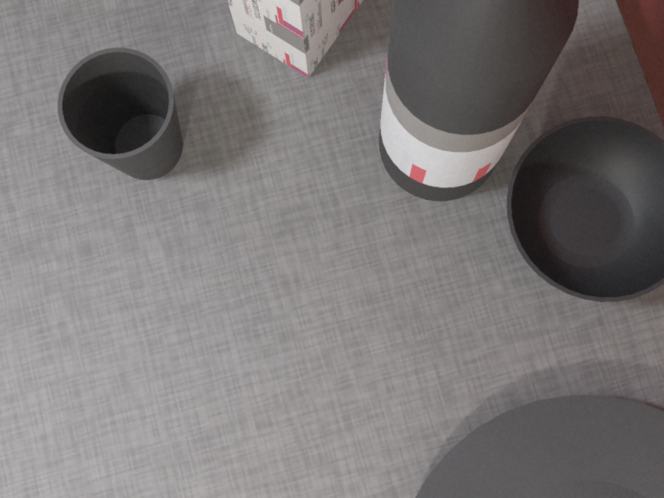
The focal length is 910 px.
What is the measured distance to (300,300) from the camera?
0.640 meters

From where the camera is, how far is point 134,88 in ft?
2.053

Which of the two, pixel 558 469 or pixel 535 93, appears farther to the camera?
pixel 558 469

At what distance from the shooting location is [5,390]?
2.077 ft

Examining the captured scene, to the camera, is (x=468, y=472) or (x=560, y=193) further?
(x=560, y=193)

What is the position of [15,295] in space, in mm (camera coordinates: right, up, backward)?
(-226, -33, -645)

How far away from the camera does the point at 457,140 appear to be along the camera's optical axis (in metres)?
0.510

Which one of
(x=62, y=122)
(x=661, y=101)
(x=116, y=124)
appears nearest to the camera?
(x=62, y=122)

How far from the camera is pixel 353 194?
65.4 centimetres

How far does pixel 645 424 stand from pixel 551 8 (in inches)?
12.69

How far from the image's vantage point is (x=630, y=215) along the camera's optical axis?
64.2 centimetres

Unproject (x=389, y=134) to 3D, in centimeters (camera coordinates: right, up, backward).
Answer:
(3.7, 7.3, -57.9)

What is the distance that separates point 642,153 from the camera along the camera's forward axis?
0.625 metres

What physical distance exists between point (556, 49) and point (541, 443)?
0.960 ft

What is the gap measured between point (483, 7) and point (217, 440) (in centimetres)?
36.2

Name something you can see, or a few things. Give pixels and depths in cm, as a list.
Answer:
- cup (122,112): 65.0 cm
- bowl (592,208): 64.4 cm

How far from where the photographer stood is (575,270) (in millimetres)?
633

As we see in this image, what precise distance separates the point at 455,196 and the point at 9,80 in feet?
1.120
